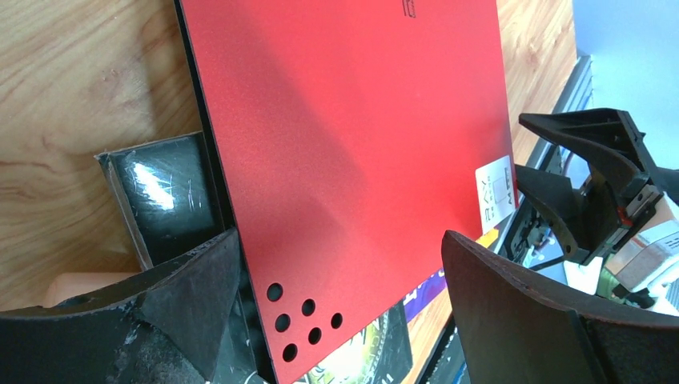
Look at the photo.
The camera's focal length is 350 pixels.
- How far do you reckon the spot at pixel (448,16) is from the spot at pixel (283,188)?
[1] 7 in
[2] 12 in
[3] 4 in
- [1]
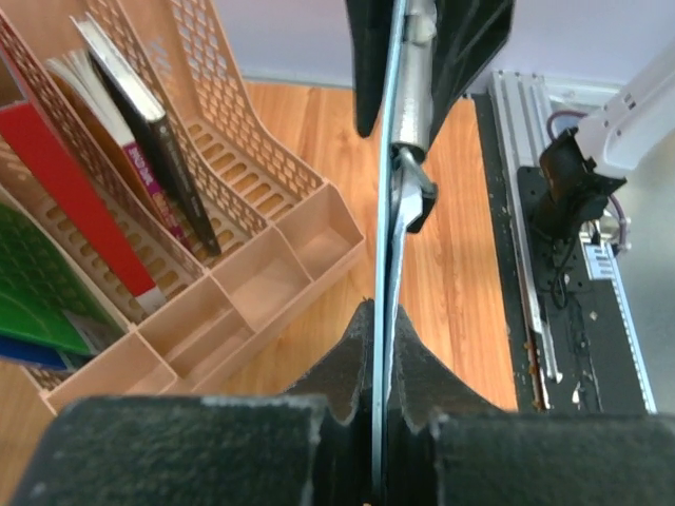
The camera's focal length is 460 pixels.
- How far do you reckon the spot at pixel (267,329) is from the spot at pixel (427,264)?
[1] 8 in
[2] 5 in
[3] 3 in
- [1]
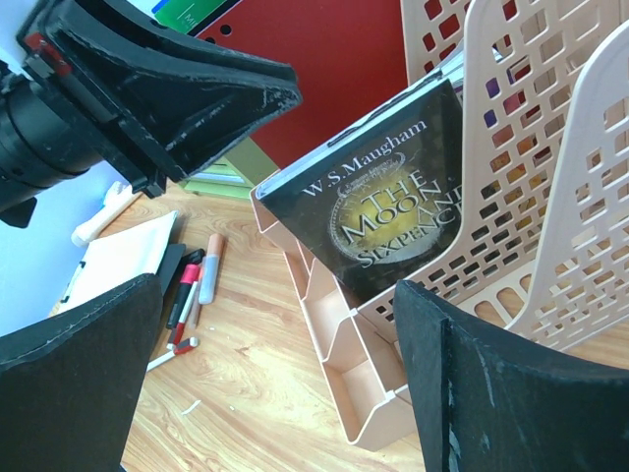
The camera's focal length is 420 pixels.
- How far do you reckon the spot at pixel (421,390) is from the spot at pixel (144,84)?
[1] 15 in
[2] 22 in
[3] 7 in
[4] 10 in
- [3]
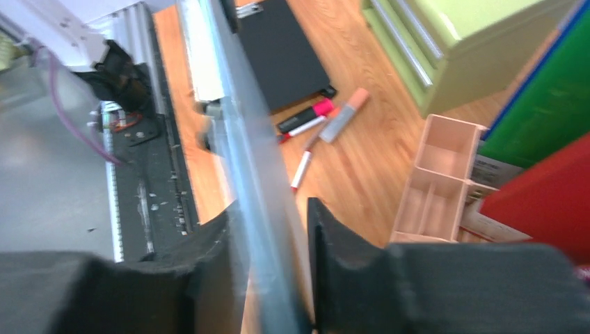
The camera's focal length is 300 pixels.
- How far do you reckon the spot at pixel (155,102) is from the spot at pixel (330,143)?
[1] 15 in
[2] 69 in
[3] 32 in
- [1]
